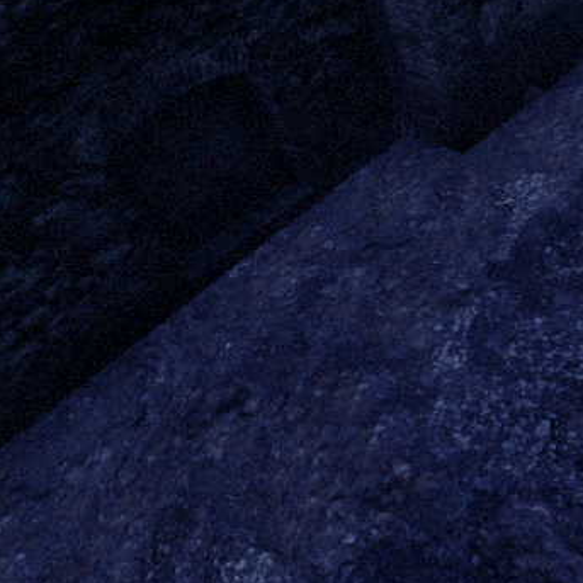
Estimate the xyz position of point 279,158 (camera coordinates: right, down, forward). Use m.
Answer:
(-0.09, -1.23, 5.21)

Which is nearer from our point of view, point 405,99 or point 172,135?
point 172,135

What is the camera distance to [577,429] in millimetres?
2636

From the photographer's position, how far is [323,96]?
15.7 ft

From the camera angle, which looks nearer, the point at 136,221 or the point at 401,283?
the point at 401,283

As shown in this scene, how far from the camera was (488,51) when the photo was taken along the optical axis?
14.5ft

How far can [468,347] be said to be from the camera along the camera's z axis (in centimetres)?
328

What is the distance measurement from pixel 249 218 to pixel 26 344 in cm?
217

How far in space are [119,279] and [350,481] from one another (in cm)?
257

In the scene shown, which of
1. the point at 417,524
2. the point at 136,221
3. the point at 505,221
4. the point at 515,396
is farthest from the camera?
the point at 136,221

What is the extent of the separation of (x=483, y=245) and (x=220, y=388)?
216cm

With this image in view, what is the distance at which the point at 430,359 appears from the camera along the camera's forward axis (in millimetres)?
3335

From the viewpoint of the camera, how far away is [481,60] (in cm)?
441

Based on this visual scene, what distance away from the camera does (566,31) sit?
471cm

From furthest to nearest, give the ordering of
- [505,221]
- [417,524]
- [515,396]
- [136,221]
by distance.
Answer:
[136,221] → [505,221] → [515,396] → [417,524]

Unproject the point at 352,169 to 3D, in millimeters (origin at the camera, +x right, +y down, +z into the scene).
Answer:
(604, -1160, 5253)

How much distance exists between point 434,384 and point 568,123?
2.70 metres

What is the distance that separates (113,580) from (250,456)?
1.06 meters

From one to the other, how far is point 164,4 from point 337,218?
6.82 ft

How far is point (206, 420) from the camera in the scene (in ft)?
12.5

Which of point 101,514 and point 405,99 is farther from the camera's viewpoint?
point 405,99

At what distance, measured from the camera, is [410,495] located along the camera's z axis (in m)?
2.77

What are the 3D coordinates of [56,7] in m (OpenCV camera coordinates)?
(-1.45, -1.76, 3.58)
